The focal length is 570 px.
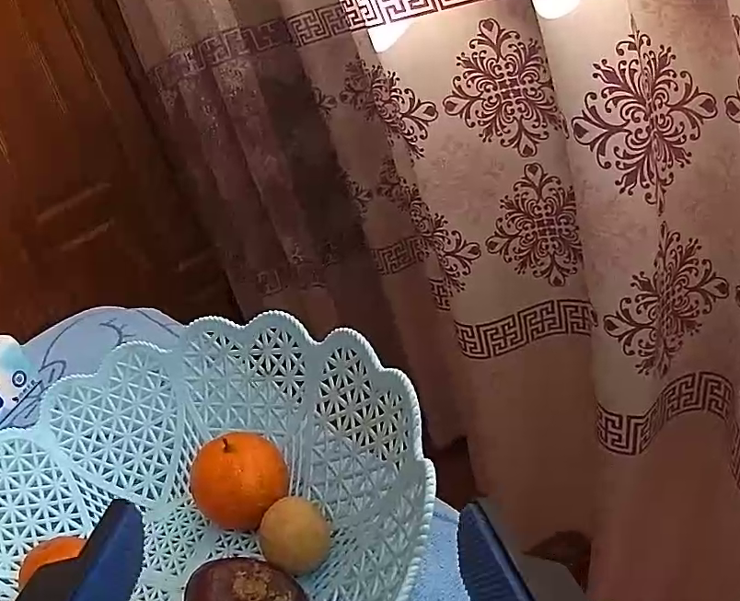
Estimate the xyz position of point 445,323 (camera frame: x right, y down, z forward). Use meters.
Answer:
(0.096, 0.028, 0.720)

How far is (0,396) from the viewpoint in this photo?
0.347 m

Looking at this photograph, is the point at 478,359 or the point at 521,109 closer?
the point at 521,109

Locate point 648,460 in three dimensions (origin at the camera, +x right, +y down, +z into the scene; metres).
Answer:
(0.282, 0.149, 0.500)

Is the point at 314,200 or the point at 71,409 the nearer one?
the point at 71,409

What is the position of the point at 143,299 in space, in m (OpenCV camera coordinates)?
(-0.539, -0.010, 1.279)

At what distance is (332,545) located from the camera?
0.636ft

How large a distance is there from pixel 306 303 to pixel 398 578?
0.865 m

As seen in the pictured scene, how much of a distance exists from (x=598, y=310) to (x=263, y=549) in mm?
353

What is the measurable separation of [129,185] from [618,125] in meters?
1.122

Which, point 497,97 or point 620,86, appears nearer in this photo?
point 620,86

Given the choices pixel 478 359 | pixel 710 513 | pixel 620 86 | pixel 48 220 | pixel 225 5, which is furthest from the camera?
pixel 48 220

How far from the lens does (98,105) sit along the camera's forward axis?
1120 mm

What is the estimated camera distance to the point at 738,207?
0.386 m

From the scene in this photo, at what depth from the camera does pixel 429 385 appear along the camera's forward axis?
41.21 inches

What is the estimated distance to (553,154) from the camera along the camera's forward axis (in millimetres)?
574

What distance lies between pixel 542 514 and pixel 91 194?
3.720 ft

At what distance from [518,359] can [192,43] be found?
67.2cm

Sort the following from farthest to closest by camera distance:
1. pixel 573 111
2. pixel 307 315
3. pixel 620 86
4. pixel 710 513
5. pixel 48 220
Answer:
pixel 48 220 > pixel 307 315 > pixel 710 513 > pixel 573 111 > pixel 620 86

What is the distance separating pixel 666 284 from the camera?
435mm

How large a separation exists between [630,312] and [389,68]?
328mm

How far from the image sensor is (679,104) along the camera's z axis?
37.3cm

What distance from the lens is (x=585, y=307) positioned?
2.155 ft
